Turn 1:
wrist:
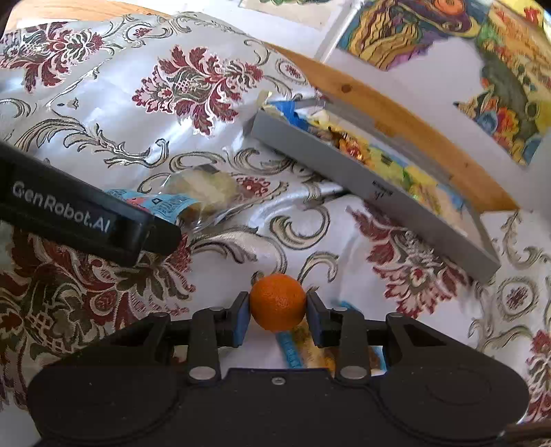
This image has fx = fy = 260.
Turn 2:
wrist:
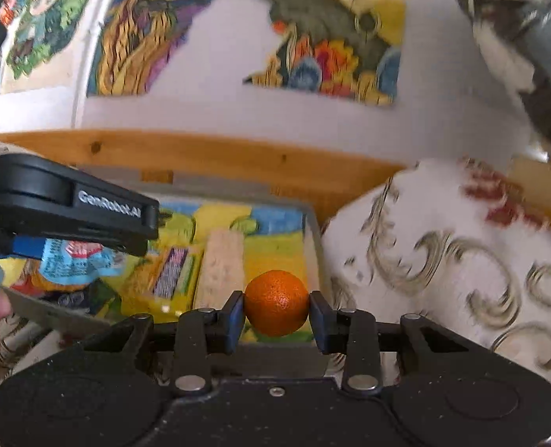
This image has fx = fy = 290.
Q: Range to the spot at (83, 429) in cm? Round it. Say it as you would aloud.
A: three centimetres
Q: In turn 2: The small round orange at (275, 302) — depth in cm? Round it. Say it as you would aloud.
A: thirteen centimetres
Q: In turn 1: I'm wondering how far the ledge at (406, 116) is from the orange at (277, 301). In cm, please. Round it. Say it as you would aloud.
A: forty-six centimetres
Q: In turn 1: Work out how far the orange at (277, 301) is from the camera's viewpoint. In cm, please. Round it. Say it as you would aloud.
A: thirteen centimetres
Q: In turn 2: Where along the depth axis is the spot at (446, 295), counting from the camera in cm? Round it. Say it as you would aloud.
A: sixteen centimetres
